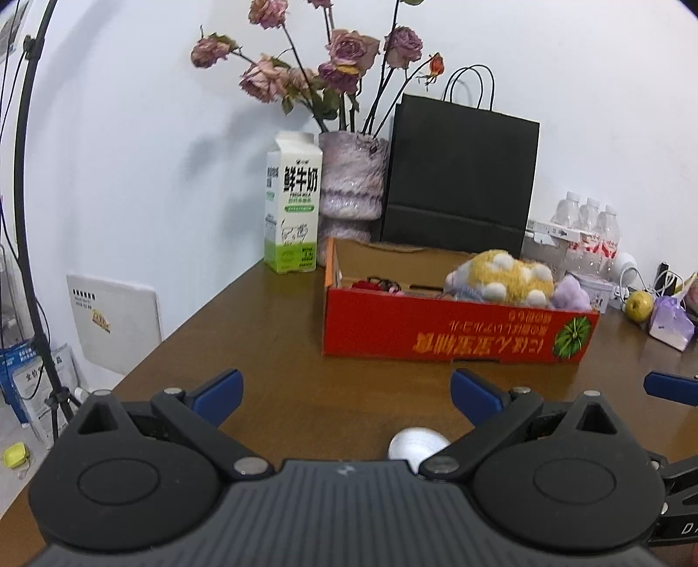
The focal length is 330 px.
the surface at (201, 315) distance from the surface at (361, 188): 31.9 centimetres
depth reading for the surface at (423, 373): 29.5 centimetres
the surface at (201, 315) compared to the surface at (344, 198), nearer: the surface at (201, 315)
the surface at (299, 390) or the surface at (597, 319) in front: the surface at (299, 390)
distance from camera to the surface at (361, 188): 51.4 centimetres
camera depth of the surface at (590, 261): 57.1 centimetres
the surface at (597, 319) ↔ the surface at (344, 198) distance: 41.6 centimetres
